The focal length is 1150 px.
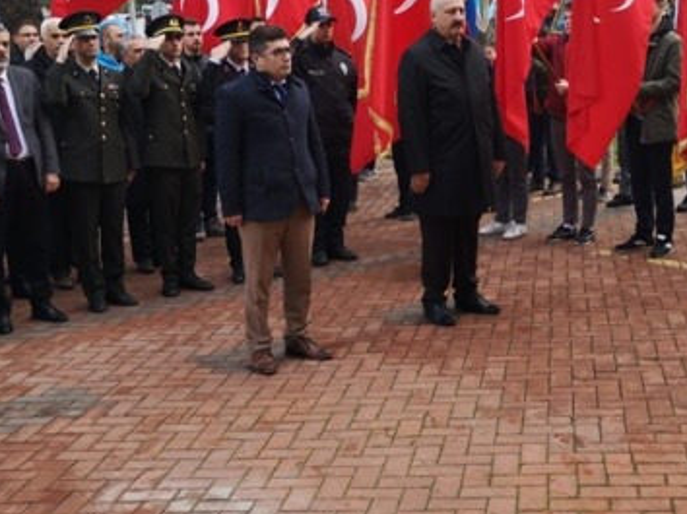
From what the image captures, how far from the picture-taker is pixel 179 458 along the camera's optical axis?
220 inches

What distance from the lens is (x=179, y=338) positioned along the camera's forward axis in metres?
7.92

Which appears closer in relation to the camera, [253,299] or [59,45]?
[253,299]

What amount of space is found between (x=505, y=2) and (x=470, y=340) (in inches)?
111

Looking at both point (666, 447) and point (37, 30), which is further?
point (37, 30)

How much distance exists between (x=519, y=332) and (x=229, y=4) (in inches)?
257

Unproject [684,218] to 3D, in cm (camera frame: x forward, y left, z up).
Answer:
(1106, -334, 38)

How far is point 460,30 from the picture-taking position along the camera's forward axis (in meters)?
7.48

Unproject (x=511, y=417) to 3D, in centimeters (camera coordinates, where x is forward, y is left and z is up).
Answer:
(579, -85, -81)

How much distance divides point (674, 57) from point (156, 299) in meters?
4.55

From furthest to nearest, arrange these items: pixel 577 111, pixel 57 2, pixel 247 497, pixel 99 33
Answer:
1. pixel 57 2
2. pixel 99 33
3. pixel 577 111
4. pixel 247 497

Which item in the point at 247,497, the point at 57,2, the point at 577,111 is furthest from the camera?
the point at 57,2

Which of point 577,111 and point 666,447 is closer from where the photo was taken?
point 666,447

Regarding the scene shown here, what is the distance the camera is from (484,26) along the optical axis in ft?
38.8

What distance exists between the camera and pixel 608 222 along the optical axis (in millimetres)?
10996

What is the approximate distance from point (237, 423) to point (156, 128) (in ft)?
12.1

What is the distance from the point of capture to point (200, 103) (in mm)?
10096

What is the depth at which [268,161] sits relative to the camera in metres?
6.80

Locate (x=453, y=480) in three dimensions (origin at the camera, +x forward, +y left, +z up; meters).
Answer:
(5.05, -0.48, -0.97)

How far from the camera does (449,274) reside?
26.0 ft

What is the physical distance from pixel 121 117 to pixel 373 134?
193 cm

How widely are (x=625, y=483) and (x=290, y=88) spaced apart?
3294 millimetres

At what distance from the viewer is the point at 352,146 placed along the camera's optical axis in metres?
9.57
